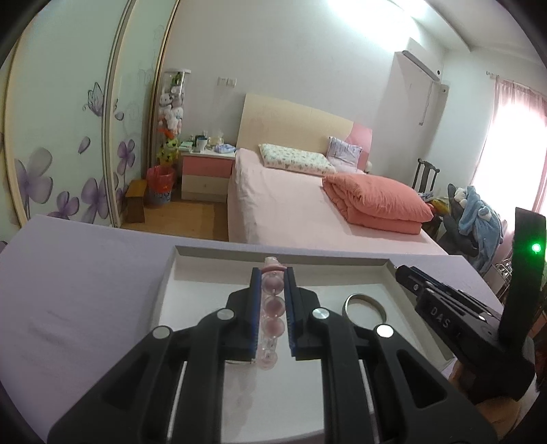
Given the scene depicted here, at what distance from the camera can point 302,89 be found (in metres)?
1.772

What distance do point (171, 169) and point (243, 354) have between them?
1910 millimetres

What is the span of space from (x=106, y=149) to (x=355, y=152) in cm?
223.9

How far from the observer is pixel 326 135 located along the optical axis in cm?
200.1

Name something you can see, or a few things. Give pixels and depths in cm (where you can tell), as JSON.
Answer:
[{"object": "nightstand", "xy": [205, 174], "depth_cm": 171.3}, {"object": "lilac-covered table", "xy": [68, 290]}, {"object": "pink bed", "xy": [291, 208], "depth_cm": 114.5}, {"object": "white tray", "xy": [164, 290], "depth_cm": 18.2}, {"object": "silver bangle", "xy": [364, 306]}, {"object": "pink bead bracelet", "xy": [272, 307]}]

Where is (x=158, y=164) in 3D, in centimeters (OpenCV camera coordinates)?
(-110.5, -56.8, 176.9)

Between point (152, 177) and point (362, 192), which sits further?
point (152, 177)

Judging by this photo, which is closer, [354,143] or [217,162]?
[217,162]

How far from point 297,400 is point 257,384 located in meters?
0.040

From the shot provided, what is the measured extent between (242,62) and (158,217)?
157.8cm

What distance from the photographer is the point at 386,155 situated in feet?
7.661

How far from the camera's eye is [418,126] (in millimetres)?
2185

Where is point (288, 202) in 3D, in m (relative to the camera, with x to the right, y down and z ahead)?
(0.092, -0.119, 1.209)

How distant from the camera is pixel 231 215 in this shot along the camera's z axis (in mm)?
1386

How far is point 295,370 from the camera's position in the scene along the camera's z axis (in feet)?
0.544

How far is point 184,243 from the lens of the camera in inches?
11.23

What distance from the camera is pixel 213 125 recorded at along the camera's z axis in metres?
1.805
